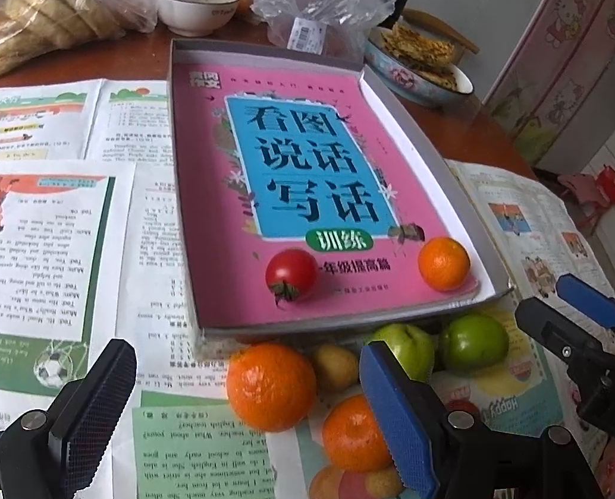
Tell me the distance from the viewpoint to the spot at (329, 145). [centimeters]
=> 31.3
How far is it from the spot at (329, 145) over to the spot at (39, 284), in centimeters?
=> 25.1
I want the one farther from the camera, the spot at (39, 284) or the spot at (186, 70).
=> spot at (186, 70)
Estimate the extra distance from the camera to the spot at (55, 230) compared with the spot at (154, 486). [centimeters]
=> 5.6
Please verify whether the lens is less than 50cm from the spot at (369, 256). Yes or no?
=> yes
